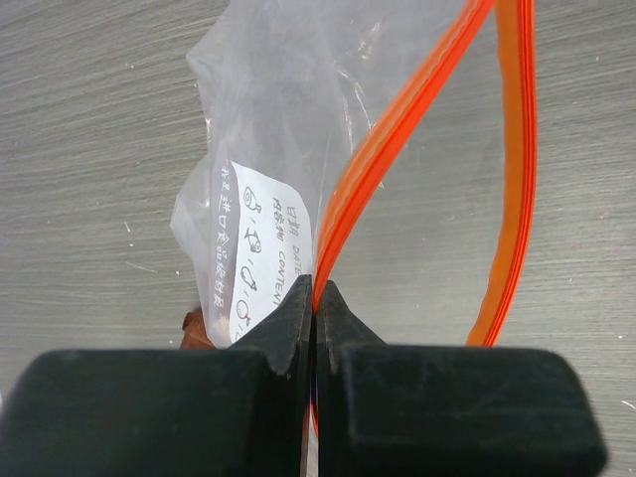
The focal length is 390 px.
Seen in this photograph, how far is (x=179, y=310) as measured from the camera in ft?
1.22

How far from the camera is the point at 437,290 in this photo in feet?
0.98

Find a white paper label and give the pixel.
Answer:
(253, 248)

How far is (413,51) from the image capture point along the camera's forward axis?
277mm

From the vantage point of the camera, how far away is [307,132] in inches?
11.98

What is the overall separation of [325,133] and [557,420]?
288 mm

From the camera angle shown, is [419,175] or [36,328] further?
[36,328]

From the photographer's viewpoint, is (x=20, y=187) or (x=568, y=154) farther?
(x=20, y=187)

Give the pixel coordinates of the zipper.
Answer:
[397,139]

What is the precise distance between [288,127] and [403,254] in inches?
5.25

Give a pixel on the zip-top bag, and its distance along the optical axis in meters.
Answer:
(258,119), 0.303 meters

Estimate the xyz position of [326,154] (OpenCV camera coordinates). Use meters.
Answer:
(0.006, -0.067, 0.304)

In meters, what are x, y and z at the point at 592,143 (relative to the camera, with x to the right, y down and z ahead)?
(0.179, -0.063, 0.251)

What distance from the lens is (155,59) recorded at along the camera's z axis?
0.33m

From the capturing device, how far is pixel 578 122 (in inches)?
9.89

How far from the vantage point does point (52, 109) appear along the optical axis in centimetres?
37.3

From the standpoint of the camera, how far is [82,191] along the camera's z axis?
1.248 ft

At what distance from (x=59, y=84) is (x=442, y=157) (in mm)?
357

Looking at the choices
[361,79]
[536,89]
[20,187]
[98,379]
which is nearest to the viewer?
[98,379]

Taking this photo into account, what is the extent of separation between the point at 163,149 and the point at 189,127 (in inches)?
1.31
